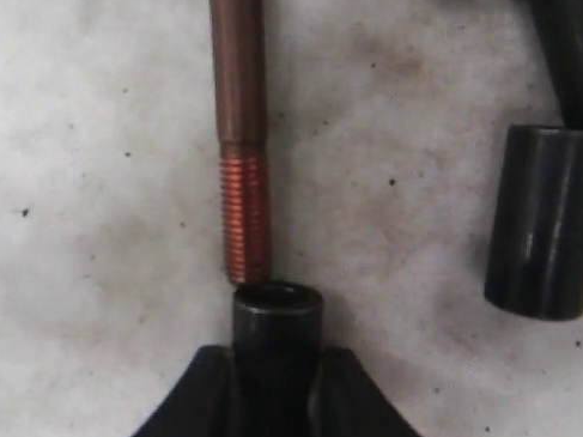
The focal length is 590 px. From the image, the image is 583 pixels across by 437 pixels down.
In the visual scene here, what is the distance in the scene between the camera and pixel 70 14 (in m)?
0.112

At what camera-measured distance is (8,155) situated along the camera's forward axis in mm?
118

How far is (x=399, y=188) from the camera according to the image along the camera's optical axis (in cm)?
11.9

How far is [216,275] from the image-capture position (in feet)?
0.403

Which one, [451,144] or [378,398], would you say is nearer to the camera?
[378,398]

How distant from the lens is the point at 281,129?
0.383ft

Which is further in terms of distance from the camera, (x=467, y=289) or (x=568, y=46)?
(x=467, y=289)

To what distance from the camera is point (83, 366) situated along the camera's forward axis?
5.00 inches

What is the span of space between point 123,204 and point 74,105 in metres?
0.022

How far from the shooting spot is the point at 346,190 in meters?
0.119

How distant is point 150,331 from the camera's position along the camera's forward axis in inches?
4.93

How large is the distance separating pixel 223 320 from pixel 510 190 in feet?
0.204

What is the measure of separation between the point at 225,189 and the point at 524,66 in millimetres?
61

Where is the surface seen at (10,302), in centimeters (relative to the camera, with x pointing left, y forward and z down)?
(6.0, 12.4, 1.8)

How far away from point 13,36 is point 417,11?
0.254 ft

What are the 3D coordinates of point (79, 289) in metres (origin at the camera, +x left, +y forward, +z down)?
(0.045, 0.123, 0.015)
